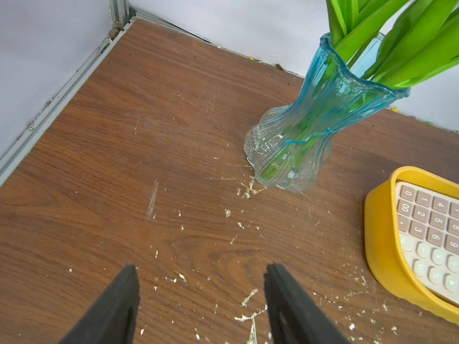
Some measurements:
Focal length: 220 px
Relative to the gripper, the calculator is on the right.
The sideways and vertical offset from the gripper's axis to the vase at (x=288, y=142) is 4.3 inches right and 1.1 inches down.
